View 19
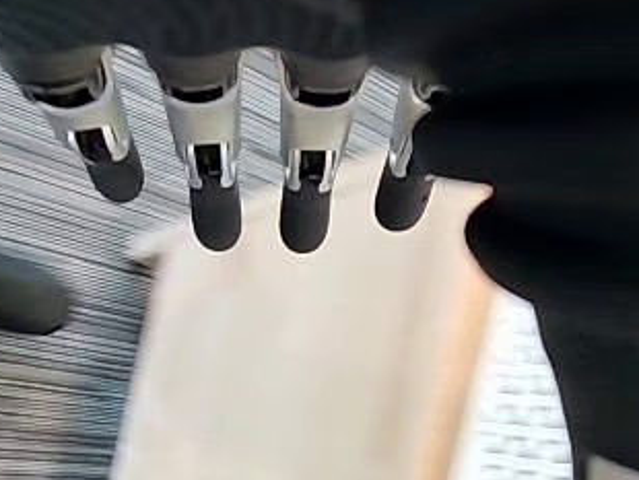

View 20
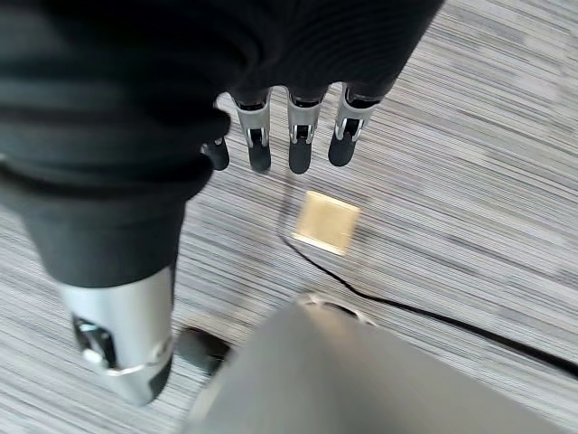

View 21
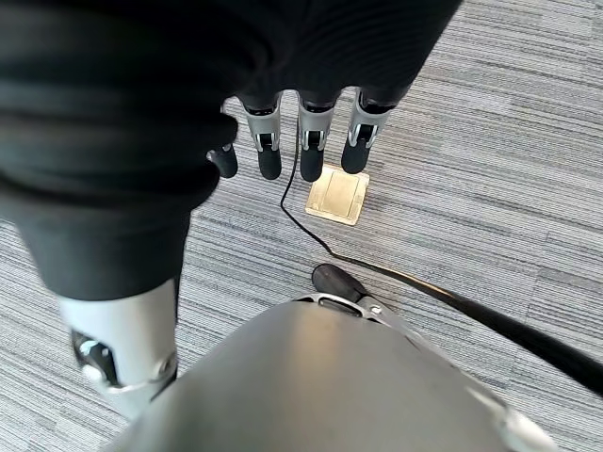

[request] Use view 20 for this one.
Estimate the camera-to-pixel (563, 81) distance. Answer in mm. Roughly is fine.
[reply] about 602 mm
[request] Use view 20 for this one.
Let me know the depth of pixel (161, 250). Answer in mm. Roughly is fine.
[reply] about 61 mm
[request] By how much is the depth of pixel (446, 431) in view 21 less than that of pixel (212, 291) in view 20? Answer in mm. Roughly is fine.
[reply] 464 mm
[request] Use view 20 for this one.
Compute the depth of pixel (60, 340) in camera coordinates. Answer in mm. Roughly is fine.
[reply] about 508 mm
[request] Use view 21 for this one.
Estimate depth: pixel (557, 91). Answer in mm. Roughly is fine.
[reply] about 543 mm
